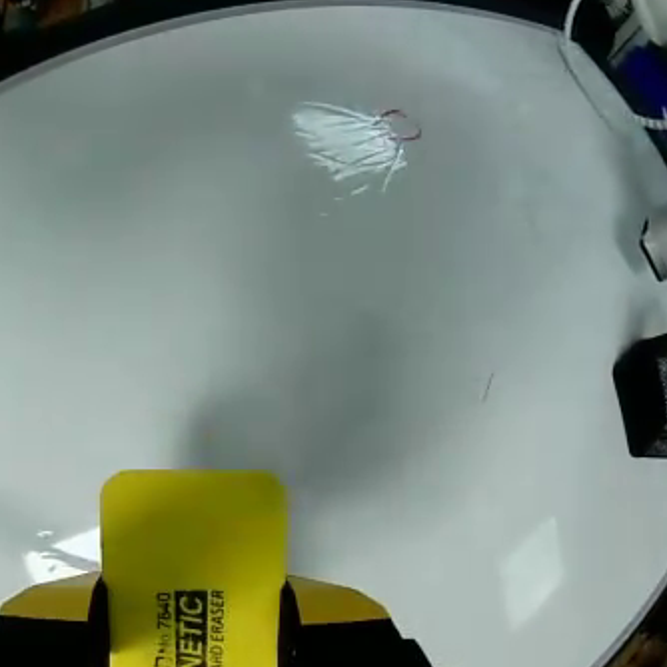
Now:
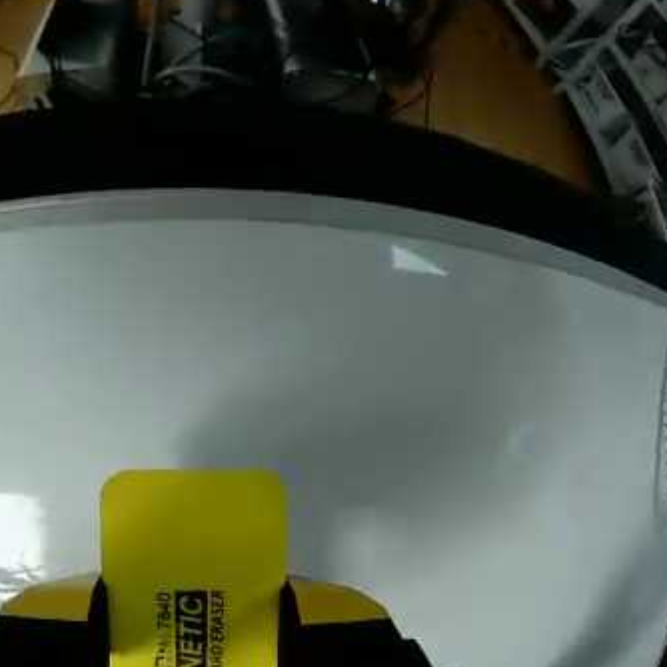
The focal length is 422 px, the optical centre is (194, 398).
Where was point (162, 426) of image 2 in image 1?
[350, 74]
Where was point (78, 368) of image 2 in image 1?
[288, 61]
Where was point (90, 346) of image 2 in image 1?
[287, 52]
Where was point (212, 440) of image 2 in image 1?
[376, 77]
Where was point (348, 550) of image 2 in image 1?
[471, 118]
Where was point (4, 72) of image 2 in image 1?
out of view
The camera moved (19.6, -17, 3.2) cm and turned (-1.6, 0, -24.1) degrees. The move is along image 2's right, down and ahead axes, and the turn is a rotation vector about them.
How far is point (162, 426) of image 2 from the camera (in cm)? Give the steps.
Match in image 1: (350, 74)
Lens distortion: too large to triangulate
Depth by eye ≈ 16.6 cm
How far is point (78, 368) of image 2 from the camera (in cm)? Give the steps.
Match in image 1: (288, 61)
Lens distortion: too large to triangulate
Depth by eye ≈ 16.8 cm
